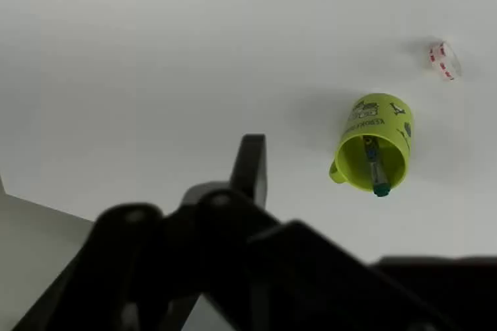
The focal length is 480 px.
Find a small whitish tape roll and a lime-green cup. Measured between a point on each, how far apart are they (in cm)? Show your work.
Small whitish tape roll: at (441, 55), depth ≈ 54.0 cm
Lime-green cup: at (380, 118), depth ≈ 57.0 cm
Gap in the image plane ≈ 9.6 cm
Depth gap = 57.0 - 54.0 = 3.0 cm
Total distance = √(gap in the image plane² + depth gap²) = √(9.6² + 3.0²) = 10.1 cm
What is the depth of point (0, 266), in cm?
107.9
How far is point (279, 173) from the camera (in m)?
0.740
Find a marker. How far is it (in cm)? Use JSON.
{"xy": [371, 156], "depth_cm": 59.1}
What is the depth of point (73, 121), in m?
0.799
